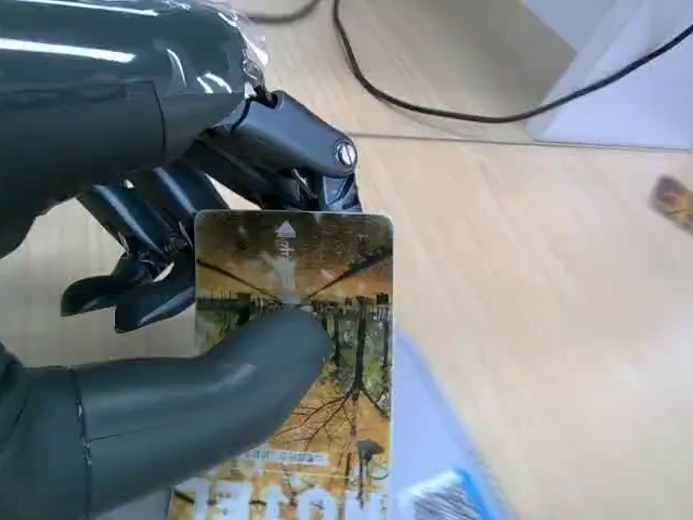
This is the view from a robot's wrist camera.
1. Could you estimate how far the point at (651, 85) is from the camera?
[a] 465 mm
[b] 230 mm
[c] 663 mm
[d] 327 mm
d
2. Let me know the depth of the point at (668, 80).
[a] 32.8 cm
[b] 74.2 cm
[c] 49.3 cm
a
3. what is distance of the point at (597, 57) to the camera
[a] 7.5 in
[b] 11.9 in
b
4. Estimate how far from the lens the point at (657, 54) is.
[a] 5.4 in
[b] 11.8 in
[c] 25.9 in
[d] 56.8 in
b
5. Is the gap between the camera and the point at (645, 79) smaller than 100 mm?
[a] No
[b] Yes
a
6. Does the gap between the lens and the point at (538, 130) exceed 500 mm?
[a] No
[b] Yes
a
